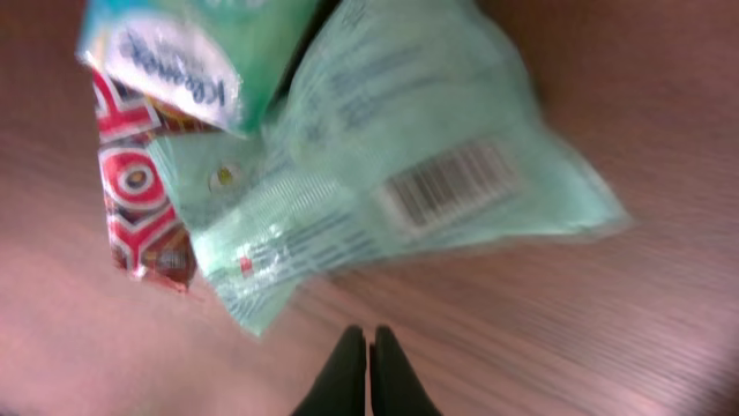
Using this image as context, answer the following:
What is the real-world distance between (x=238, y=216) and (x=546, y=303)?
108 mm

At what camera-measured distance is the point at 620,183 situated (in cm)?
11.1

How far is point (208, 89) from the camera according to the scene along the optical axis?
122 mm

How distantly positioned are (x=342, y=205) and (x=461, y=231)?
0.106 feet

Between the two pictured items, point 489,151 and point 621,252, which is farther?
point 621,252

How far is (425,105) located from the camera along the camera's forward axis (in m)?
0.096

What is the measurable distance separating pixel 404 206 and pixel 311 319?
3.97 inches

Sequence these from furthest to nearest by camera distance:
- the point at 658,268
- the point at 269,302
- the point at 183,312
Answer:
the point at 183,312 > the point at 269,302 > the point at 658,268

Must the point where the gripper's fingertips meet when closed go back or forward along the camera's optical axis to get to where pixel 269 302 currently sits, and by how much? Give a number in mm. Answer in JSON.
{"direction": "forward", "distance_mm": 42}

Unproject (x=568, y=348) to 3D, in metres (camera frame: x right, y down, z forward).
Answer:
(0.071, 0.050, 0.130)

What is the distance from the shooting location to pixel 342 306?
0.165 metres

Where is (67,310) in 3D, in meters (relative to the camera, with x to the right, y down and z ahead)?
(-0.217, 0.075, 0.270)

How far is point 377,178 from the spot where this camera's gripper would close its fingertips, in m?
0.042

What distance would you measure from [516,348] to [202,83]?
144 mm

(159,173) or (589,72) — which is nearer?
(589,72)

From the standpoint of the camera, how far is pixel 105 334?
0.257 m

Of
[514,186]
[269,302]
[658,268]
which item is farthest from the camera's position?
[269,302]

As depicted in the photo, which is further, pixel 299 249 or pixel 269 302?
pixel 269 302

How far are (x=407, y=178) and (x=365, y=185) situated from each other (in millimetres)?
11

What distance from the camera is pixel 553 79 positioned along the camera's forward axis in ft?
0.363

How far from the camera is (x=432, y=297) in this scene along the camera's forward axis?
14.6 cm

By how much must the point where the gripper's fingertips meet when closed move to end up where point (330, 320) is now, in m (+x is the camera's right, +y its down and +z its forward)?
(-0.016, 0.017, 0.076)

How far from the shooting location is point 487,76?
0.097 metres

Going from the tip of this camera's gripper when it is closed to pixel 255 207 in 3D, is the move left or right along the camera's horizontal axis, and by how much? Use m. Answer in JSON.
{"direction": "left", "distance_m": 0.034}

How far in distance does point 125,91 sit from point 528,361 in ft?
0.596

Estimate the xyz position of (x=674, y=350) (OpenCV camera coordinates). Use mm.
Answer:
(97, 45, 117)

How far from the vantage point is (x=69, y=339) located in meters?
0.280
